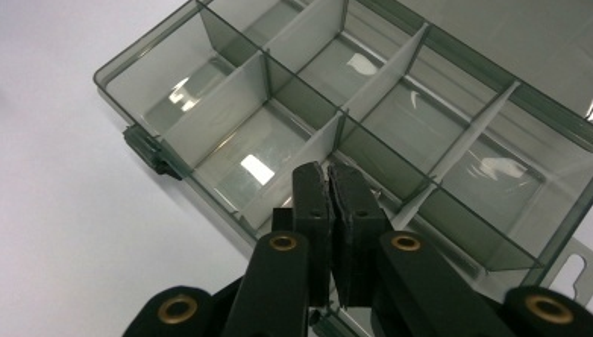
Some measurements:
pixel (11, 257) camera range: 163 mm
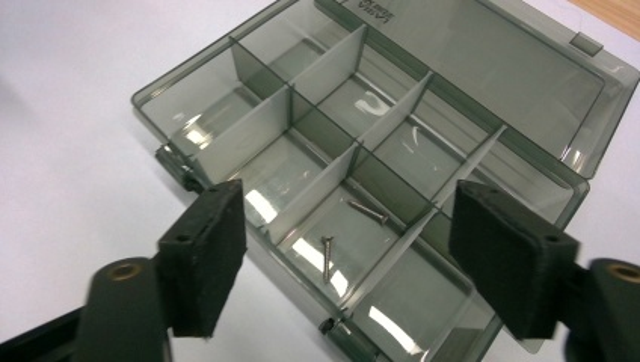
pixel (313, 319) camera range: 164 mm
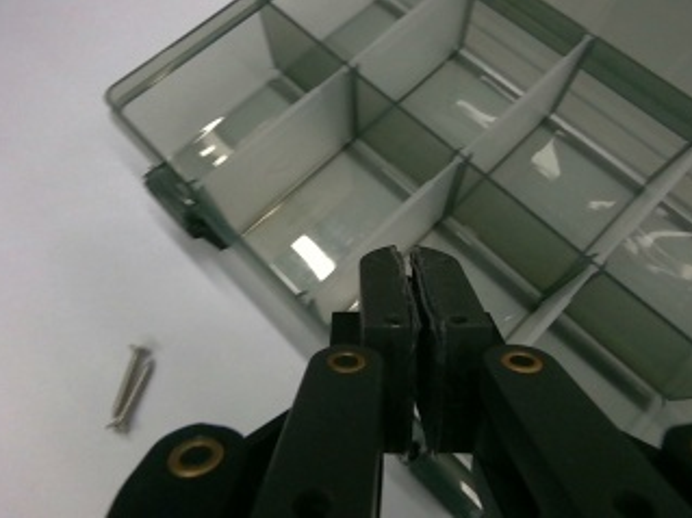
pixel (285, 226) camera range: 176 mm
